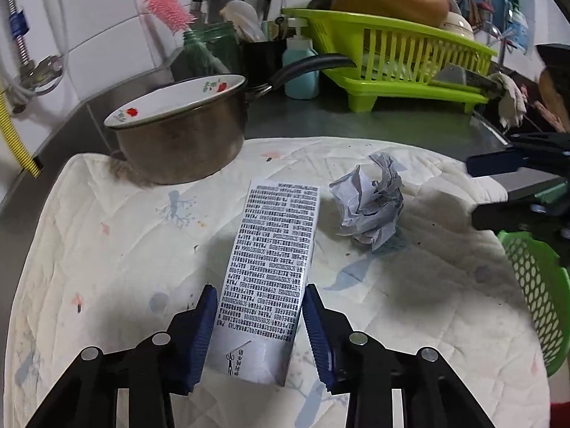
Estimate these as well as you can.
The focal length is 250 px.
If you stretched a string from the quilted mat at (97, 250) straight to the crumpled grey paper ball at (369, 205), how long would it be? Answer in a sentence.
Going straight from the quilted mat to the crumpled grey paper ball covers 28.5 cm.
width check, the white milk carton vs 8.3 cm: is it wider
No
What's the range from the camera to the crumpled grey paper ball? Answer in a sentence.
From the viewpoint of this photo, the crumpled grey paper ball is 18.3 cm away.
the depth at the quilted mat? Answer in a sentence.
The camera sees the quilted mat at a depth of 24.2 cm.
